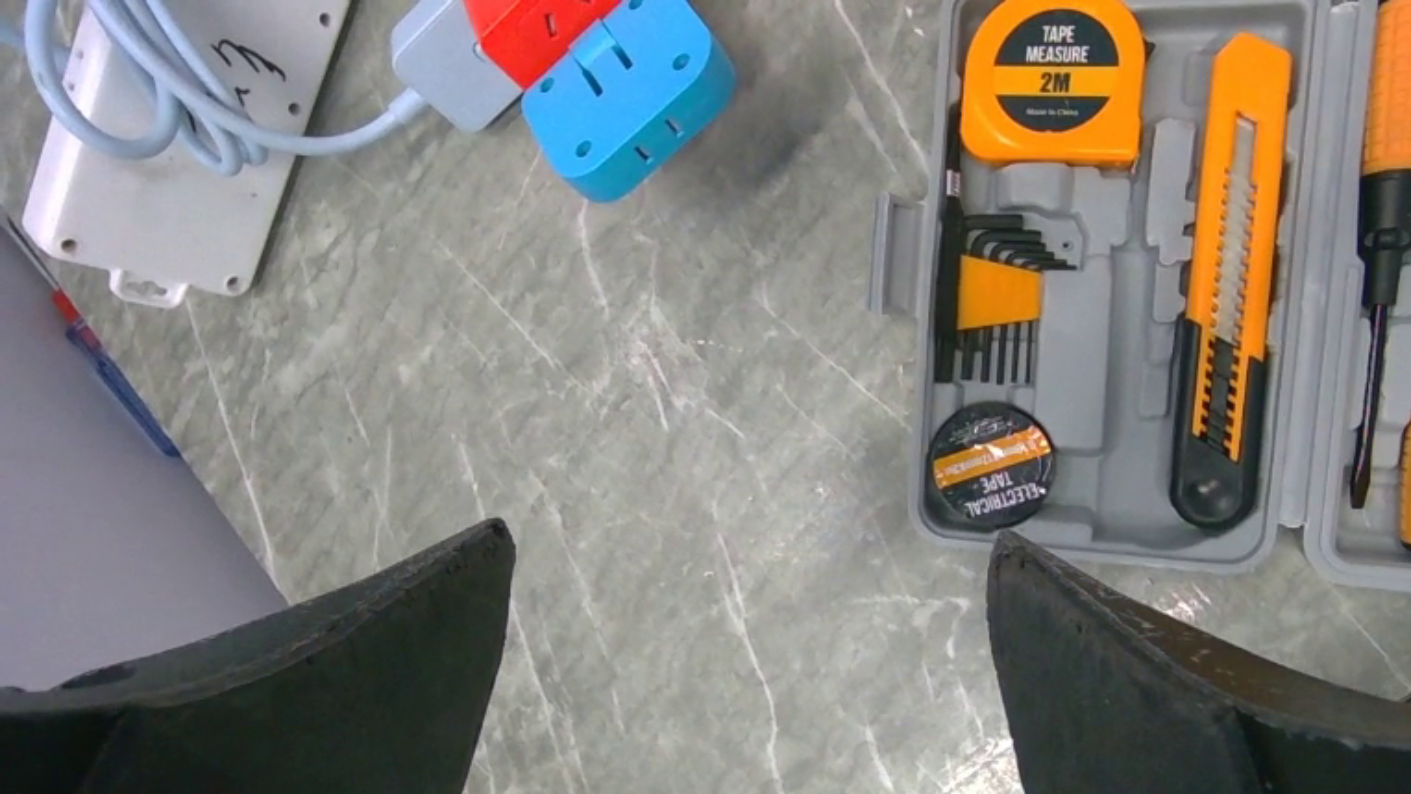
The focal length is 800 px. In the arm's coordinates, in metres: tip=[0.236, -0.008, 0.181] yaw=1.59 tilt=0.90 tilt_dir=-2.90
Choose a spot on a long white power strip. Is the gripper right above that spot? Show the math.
Long white power strip: at (165, 223)
Spot straight below the gripper: (887, 484)
Error right in the image ~ -0.303 m
Error up in the image ~ 0.108 m
Image right, in the arm's axes = (cos(yaw), sin(yaw)) = (cos(1.59), sin(1.59)) = (-0.019, 1.000)
Image up, in the arm's axes = (-sin(yaw), cos(yaw)) = (-1.000, -0.019)
Move = error right * image right + error up * image up = -0.303 * (-0.019, 1.000) + 0.108 * (-1.000, -0.019) = (-0.102, -0.305) m
Goal = tip + move = (0.236, -0.008) + (-0.102, -0.305) = (0.134, -0.313) m
Length of the move = sqrt((-0.102)**2 + (-0.305)**2) = 0.322 m
Lined up (within 0.02 m)? 0.322 >= 0.02, so no
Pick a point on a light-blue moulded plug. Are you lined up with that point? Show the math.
Light-blue moulded plug: at (629, 97)
Spot straight below the gripper: (887, 484)
Error right in the image ~ -0.069 m
Error up in the image ~ 0.124 m
Image right, in the arm's axes = (cos(yaw), sin(yaw)) = (cos(1.59), sin(1.59)) = (-0.019, 1.000)
Image up, in the arm's axes = (-sin(yaw), cos(yaw)) = (-1.000, -0.019)
Move = error right * image right + error up * image up = -0.069 * (-0.019, 1.000) + 0.124 * (-1.000, -0.019) = (-0.123, -0.071) m
Goal = tip + move = (0.236, -0.008) + (-0.123, -0.071) = (0.113, -0.079) m
Length of the move = sqrt((-0.123)**2 + (-0.071)**2) = 0.142 m
Lined up (within 0.02 m)? 0.142 >= 0.02, so no
